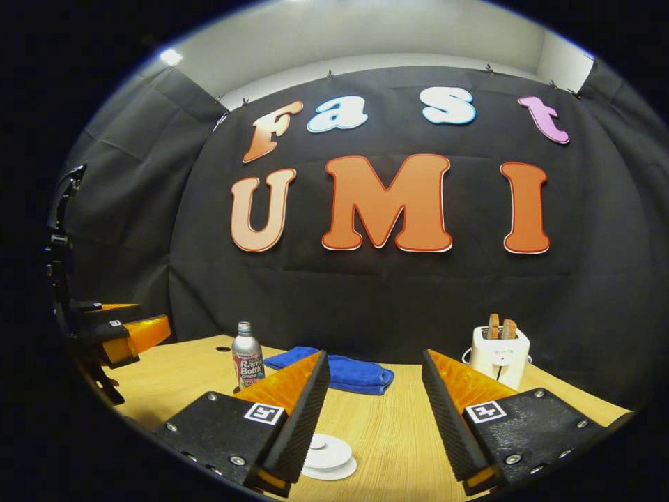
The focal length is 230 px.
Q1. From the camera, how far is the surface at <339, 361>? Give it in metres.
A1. 0.557

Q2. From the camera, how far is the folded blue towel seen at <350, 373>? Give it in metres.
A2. 0.478

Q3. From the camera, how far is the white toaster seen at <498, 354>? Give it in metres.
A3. 0.274

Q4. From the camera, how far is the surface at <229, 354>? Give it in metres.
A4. 0.593

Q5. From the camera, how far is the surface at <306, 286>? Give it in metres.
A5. 0.640

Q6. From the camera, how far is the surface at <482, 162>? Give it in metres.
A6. 0.473

